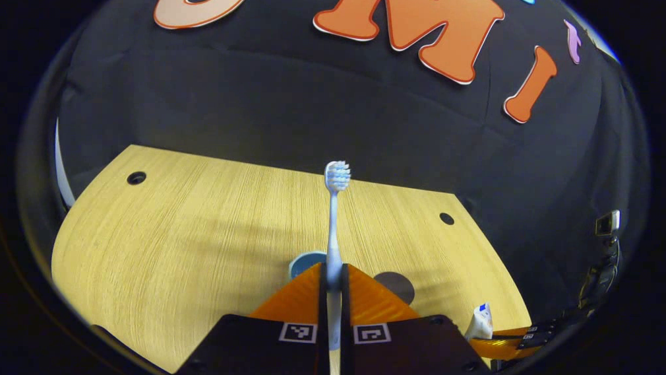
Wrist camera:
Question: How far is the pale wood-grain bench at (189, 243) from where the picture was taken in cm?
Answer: Approximately 31 centimetres.

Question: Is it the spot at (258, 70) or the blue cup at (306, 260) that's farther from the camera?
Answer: The spot at (258, 70) is further.

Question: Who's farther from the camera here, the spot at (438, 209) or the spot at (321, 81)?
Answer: The spot at (438, 209) is farther.

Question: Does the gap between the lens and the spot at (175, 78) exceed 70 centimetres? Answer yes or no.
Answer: No

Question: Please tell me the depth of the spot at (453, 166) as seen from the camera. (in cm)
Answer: I'd estimate 61 centimetres.

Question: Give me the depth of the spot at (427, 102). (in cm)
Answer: 43 centimetres, roughly.

